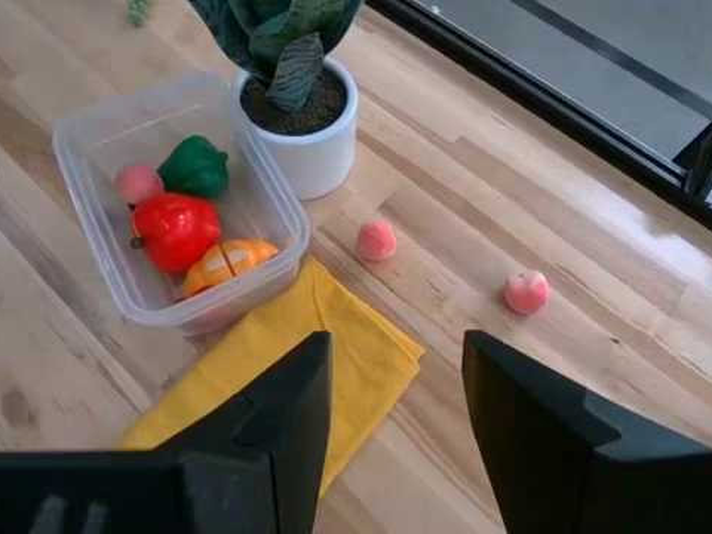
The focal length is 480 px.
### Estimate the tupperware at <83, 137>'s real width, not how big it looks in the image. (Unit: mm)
124 mm.

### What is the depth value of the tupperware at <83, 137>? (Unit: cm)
33.3 cm.

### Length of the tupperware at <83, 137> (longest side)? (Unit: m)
0.174 m.

